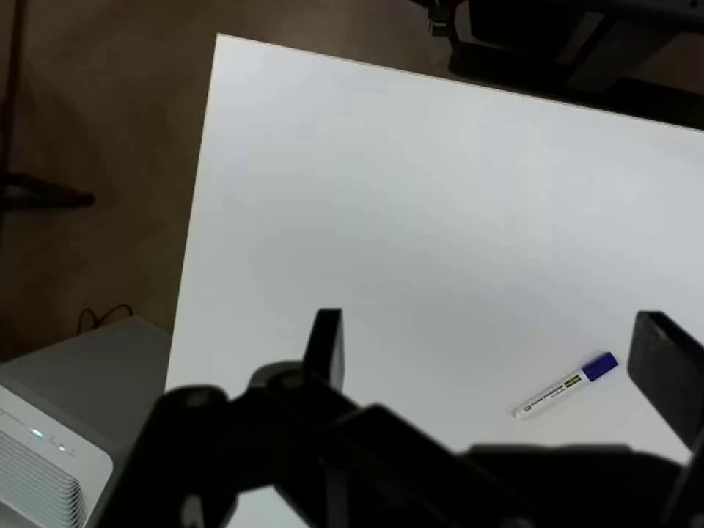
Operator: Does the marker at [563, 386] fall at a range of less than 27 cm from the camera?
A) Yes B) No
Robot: B)
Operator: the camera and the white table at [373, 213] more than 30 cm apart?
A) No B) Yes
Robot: B)
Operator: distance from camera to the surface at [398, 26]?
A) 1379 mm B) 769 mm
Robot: A)
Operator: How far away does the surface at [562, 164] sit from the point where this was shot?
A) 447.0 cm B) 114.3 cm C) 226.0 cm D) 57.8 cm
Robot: D)
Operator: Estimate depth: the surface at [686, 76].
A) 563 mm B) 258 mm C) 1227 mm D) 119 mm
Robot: C)
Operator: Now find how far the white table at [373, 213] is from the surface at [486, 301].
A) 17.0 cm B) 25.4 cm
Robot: A)
